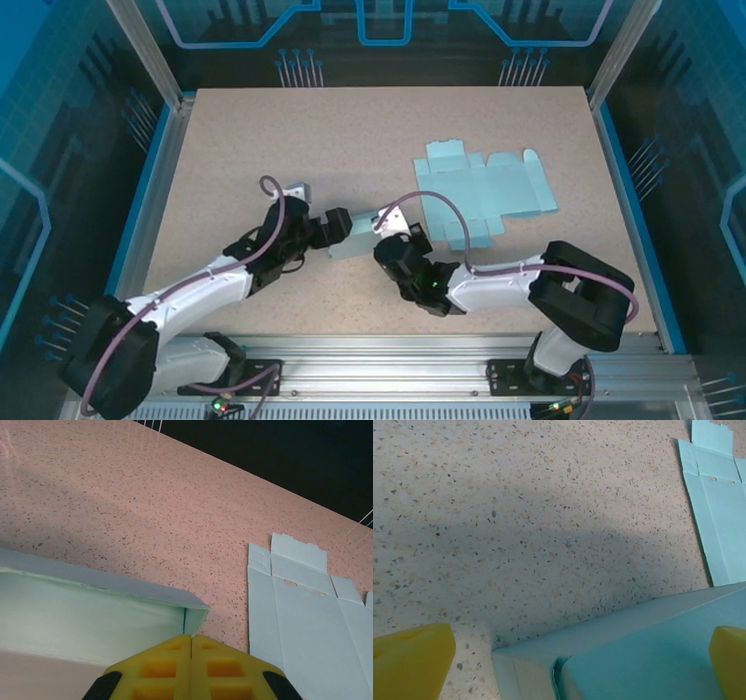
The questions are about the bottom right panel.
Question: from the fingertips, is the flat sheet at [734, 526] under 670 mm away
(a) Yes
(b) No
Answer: (a)

